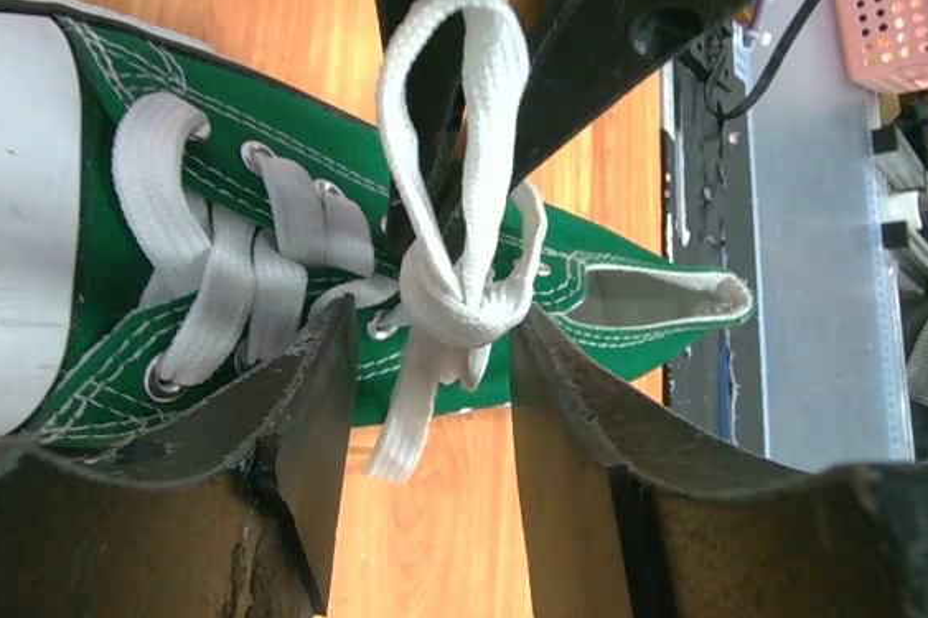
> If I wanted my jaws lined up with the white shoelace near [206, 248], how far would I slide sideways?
left 0.040 m
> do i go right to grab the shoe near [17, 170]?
nope
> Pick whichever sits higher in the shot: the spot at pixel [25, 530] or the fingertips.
the fingertips
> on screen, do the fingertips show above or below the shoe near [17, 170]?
below
